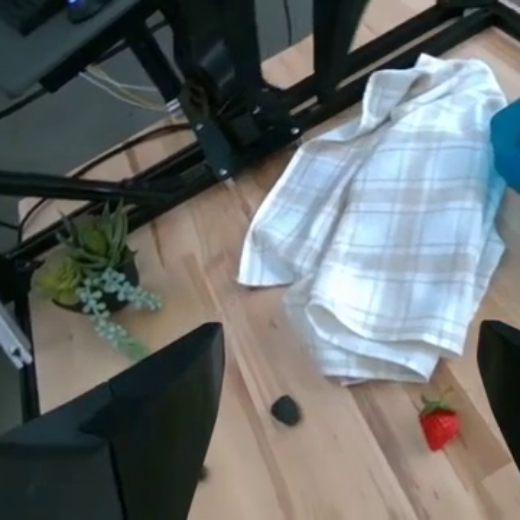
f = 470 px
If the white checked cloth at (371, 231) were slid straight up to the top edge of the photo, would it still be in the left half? no
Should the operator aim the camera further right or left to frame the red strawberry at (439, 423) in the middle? right
